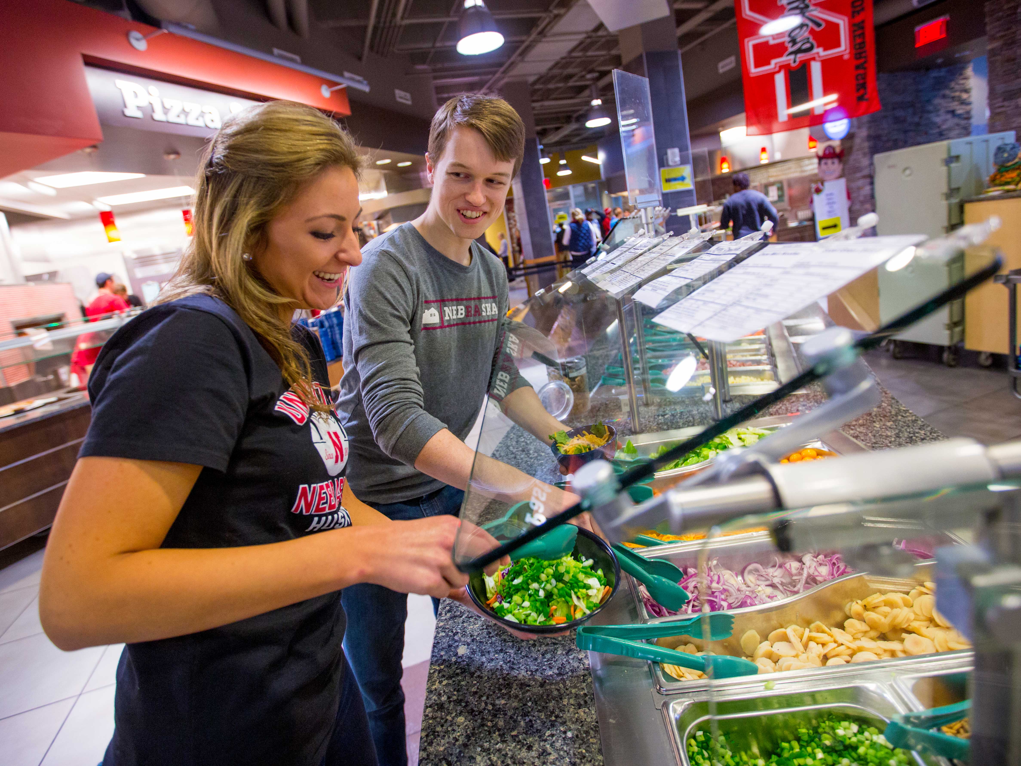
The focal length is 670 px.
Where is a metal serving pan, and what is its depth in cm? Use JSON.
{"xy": [802, 616], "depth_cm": 72.0}
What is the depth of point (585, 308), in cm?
103.6
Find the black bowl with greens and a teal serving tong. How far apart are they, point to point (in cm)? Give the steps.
Black bowl with greens: pixel (553, 588), depth ≈ 68.3 cm
Teal serving tong: pixel (667, 655), depth ≈ 60.7 cm
Difference across the image ≈ 10.4 cm
Depth difference = 68.3 - 60.7 = 7.6 cm
Distance = √(difference across the image² + depth difference²) = √(10.4² + 7.6²) = 12.9 cm
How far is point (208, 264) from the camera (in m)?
0.603
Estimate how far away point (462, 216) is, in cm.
90.4
